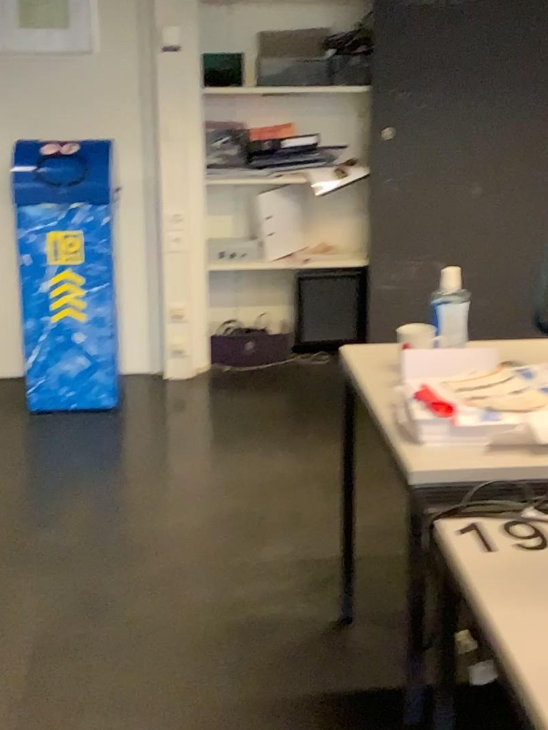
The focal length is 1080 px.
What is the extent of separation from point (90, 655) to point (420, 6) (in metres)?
3.11

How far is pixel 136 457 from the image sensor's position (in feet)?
12.9

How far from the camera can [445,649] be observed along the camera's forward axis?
1.96m

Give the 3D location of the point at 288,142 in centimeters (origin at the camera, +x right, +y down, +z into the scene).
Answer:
(6, -99, 477)

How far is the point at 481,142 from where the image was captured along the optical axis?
476 centimetres

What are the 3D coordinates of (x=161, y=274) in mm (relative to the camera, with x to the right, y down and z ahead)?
(-486, -391, 4676)

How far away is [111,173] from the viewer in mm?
4470

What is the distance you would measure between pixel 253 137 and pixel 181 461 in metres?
1.63

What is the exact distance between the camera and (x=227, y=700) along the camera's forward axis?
2523 millimetres

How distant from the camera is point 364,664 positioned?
2672mm

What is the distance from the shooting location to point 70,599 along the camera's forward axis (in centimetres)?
297

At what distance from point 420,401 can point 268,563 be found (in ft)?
3.89

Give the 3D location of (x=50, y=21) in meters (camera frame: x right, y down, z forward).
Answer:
(-0.93, -1.42, 4.40)

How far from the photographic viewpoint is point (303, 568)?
10.3 ft

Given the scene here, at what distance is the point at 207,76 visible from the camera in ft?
15.7
